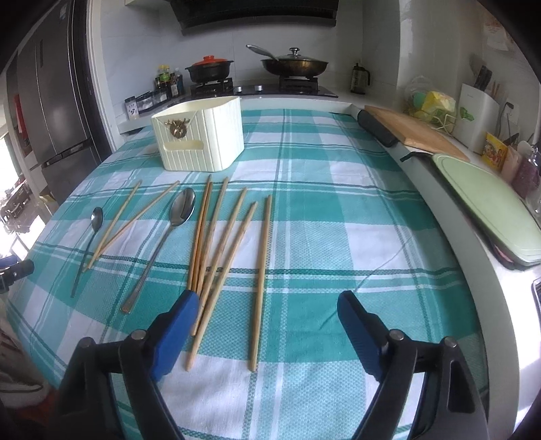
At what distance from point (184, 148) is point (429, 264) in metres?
0.442

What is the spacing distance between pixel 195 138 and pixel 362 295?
352mm

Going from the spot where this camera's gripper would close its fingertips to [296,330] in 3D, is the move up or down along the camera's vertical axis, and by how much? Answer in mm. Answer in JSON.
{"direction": "down", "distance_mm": 52}

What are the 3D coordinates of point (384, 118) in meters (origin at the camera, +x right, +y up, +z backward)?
(0.299, 0.293, -0.407)

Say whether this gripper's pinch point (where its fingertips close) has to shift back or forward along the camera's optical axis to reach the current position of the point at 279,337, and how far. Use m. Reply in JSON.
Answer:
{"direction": "forward", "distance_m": 0.042}

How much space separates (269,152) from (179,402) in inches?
17.60

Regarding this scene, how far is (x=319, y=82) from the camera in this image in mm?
998

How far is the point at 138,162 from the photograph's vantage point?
454 millimetres

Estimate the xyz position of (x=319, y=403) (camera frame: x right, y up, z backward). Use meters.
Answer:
(0.043, -0.138, -0.123)

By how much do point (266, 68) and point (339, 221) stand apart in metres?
0.925

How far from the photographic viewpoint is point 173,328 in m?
0.078

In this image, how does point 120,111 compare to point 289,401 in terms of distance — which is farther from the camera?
point 120,111

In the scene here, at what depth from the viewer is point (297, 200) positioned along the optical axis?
11.99 inches

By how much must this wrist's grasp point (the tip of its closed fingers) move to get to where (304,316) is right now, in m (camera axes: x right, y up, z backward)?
(0.034, -0.041, -0.055)

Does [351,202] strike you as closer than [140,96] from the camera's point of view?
Yes

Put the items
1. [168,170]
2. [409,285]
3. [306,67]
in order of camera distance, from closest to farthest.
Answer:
[409,285]
[168,170]
[306,67]

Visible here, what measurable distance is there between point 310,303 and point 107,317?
233 mm

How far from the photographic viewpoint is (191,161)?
367mm

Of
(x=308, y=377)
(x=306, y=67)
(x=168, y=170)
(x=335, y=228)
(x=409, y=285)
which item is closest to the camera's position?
(x=308, y=377)

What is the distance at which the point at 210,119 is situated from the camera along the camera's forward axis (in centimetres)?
29.9

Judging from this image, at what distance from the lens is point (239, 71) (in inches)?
38.77

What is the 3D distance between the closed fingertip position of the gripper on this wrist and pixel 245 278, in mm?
92

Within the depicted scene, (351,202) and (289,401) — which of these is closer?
(289,401)

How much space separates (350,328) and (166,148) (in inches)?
16.70

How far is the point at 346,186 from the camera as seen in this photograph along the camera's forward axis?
1.075 ft

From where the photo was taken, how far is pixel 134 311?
186mm

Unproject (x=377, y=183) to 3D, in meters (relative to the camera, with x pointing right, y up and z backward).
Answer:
(0.202, 0.093, -0.335)
